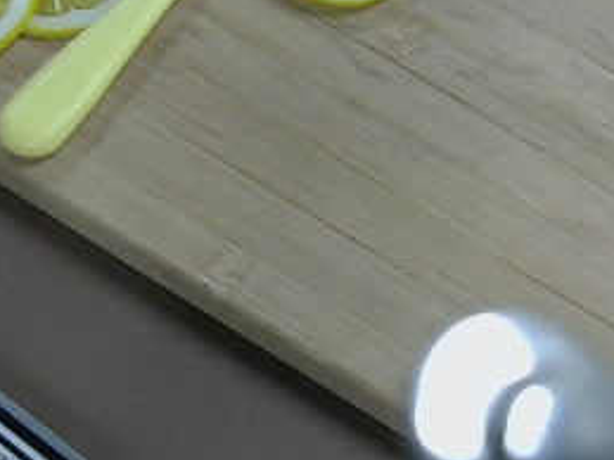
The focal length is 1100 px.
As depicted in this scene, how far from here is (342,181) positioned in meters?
0.362

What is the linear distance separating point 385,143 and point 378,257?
0.042 metres

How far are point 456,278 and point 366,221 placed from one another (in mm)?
35

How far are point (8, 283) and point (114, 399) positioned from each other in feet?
0.171

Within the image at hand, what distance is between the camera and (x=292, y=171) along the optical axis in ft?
1.186

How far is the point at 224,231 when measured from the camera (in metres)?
0.350

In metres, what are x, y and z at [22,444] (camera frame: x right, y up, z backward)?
(-0.079, -0.060, -0.308)

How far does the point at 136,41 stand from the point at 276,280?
0.095 meters

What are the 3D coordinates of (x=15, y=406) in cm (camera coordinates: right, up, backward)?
(-8.2, -5.0, -31.3)

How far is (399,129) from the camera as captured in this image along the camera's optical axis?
1.223 ft

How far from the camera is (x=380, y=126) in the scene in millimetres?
373

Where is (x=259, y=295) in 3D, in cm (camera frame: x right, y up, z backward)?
(-1.5, -2.0, -34.0)

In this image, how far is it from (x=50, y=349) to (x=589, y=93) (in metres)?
0.202

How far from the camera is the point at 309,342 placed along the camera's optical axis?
33.4 cm

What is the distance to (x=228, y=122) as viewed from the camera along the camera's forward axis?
1.209 ft

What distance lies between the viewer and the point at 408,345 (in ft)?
1.101

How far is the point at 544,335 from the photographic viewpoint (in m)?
0.331
